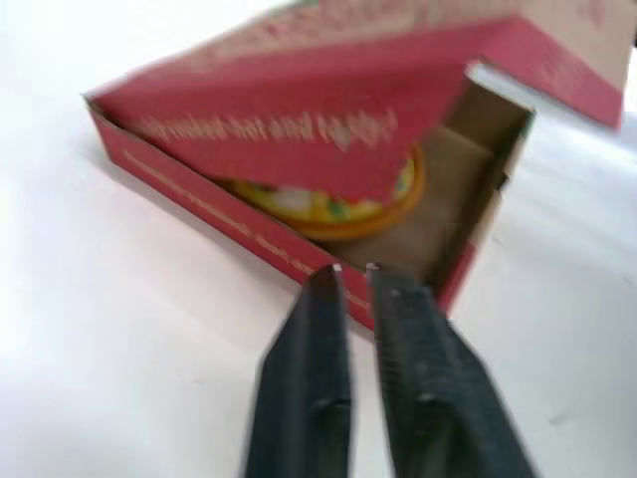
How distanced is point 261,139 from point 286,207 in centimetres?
7.0

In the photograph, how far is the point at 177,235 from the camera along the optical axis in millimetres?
220

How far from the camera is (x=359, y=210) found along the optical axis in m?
0.228

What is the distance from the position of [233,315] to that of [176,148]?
88mm

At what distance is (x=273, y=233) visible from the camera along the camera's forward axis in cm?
19.1

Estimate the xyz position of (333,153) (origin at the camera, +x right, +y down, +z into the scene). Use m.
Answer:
(0.004, -0.029, 0.135)

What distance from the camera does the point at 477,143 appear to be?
0.293 m

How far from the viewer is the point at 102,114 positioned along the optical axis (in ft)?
0.684

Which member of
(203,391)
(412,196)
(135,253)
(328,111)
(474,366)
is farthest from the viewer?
(412,196)

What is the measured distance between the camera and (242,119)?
0.154 metres

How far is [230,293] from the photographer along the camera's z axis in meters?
0.205

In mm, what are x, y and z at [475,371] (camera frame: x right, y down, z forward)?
(25, 22, 63)

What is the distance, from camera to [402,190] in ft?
0.809

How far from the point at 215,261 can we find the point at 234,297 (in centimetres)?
2.4

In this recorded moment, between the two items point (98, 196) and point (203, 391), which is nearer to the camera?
point (203, 391)

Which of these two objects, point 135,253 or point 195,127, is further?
point 135,253

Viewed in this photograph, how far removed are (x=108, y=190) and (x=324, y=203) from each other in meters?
0.127

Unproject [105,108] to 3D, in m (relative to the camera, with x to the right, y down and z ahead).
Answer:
(-0.115, -0.069, 0.206)

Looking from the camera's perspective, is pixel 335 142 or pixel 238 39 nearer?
pixel 335 142

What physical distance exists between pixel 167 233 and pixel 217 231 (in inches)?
1.07

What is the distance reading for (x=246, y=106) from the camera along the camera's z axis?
5.72 inches

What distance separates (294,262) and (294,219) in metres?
0.030

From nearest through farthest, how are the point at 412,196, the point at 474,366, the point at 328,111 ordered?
the point at 474,366, the point at 328,111, the point at 412,196
